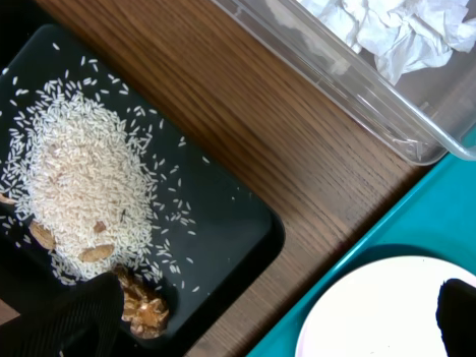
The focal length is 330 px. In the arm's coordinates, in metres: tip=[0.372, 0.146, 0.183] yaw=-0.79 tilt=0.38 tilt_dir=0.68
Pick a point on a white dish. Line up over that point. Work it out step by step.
White dish: at (372, 316)
Spot straight below the gripper: (272, 197)
Gap right in the picture ~ 0.090 m
Gap up in the picture ~ -0.106 m
Picture right, in the arm's axes = (cos(yaw), sin(yaw)) = (cos(-0.79), sin(-0.79)) = (0.704, -0.710)
Picture up, in the arm's axes = (-sin(yaw), cos(yaw)) = (0.710, 0.704)
Move = gap right * picture right + gap up * picture up = 0.090 * (0.704, -0.710) + (-0.106) * (0.710, 0.704) = (-0.012, -0.139) m
Goal = tip + move = (0.372, 0.146) + (-0.012, -0.139) = (0.360, 0.007) m
Length of the move = sqrt((-0.012)**2 + (-0.139)**2) = 0.140 m
Already lined up (within 0.02 m)? 0.140 >= 0.02, so no
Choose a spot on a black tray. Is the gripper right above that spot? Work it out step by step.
Black tray: at (8, 35)
Spot straight below the gripper: (272, 197)
Gap right in the picture ~ -0.203 m
Gap up in the picture ~ 0.126 m
Picture right, in the arm's axes = (cos(yaw), sin(yaw)) = (cos(-0.79), sin(-0.79)) = (0.704, -0.710)
Picture up, in the arm's axes = (-sin(yaw), cos(yaw)) = (0.710, 0.704)
Move = gap right * picture right + gap up * picture up = -0.203 * (0.704, -0.710) + 0.126 * (0.710, 0.704) = (-0.053, 0.233) m
Goal = tip + move = (0.372, 0.146) + (-0.053, 0.233) = (0.319, 0.379) m
Length of the move = sqrt((-0.053)**2 + 0.233**2) = 0.239 m
Lined up (within 0.02 m)? 0.239 >= 0.02, so no
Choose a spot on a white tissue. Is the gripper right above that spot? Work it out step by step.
White tissue: at (406, 24)
Spot straight below the gripper: (272, 197)
Gap right in the picture ~ 0.091 m
Gap up in the picture ~ 0.128 m
Picture right, in the arm's axes = (cos(yaw), sin(yaw)) = (cos(-0.79), sin(-0.79)) = (0.704, -0.710)
Picture up, in the arm's axes = (-sin(yaw), cos(yaw)) = (0.710, 0.704)
Move = gap right * picture right + gap up * picture up = 0.091 * (0.704, -0.710) + 0.128 * (0.710, 0.704) = (0.155, 0.026) m
Goal = tip + move = (0.372, 0.146) + (0.155, 0.026) = (0.527, 0.172) m
Length of the move = sqrt(0.155**2 + 0.026**2) = 0.157 m
Lined up (within 0.02 m)? 0.157 >= 0.02, so no
